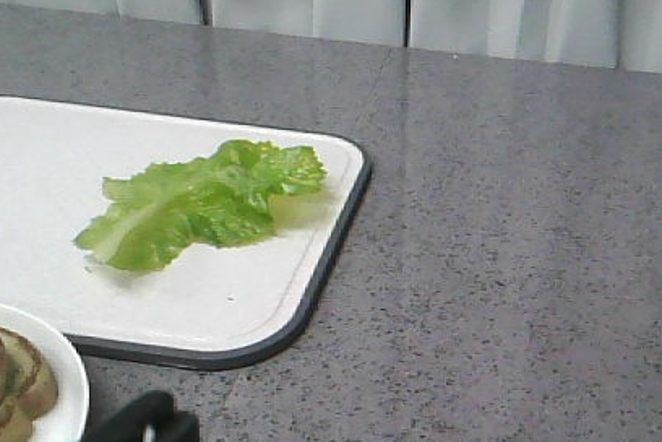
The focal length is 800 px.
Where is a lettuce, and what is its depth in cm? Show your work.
Position in the image: (213, 200)
Edge pixels: (75, 241), (322, 167)
Span in the image = sqrt((322 - 75)^2 + (241 - 167)^2) = 258 px
Actual span ≈ 14.8 cm
Depth = focal length * actual span / span in the image = 800 * 14.8 / 258 = 45.9 cm
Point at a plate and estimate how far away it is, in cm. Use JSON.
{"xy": [59, 429], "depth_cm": 33.7}
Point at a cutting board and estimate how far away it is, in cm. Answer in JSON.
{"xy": [18, 168], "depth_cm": 52.8}
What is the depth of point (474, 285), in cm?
46.0
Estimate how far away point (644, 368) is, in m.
0.411
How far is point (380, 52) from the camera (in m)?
0.756
